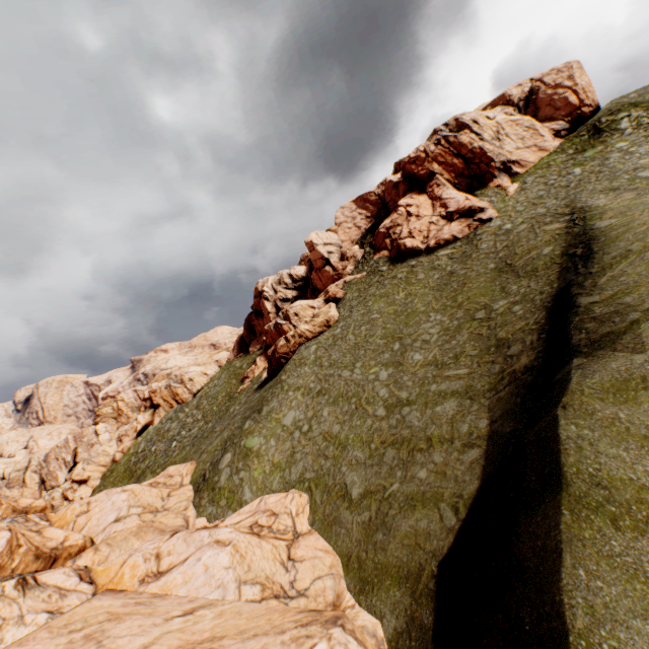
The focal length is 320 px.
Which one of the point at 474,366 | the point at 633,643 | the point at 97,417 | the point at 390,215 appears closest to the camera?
the point at 633,643

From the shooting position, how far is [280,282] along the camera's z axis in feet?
202

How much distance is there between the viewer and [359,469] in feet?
65.6

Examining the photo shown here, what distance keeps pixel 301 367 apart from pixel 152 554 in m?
19.3

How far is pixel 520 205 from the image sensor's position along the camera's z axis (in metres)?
34.4

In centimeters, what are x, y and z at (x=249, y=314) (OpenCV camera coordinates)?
(-1476, -191, 6425)

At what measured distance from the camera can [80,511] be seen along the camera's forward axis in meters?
26.0

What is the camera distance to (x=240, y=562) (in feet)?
48.1

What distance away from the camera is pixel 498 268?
27.8 m

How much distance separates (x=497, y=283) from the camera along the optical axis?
26.2m

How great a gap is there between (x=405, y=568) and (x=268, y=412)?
1851 centimetres

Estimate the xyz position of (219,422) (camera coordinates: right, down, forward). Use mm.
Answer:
(-13301, 12402, 41125)

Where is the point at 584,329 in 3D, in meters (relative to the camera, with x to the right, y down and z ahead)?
(10.80, 0.19, 13.48)

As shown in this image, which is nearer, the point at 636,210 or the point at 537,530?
the point at 537,530

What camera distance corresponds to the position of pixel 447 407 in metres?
19.2

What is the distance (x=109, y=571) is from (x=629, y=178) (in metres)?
44.0

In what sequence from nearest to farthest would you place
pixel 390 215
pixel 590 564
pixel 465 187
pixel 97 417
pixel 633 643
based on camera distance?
pixel 633 643 → pixel 590 564 → pixel 465 187 → pixel 390 215 → pixel 97 417

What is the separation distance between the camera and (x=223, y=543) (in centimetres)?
1577

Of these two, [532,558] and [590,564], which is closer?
[590,564]

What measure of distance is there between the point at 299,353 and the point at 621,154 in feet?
122

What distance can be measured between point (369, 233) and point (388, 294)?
18325 mm

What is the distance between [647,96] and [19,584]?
65.4 m

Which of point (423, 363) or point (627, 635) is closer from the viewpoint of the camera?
point (627, 635)
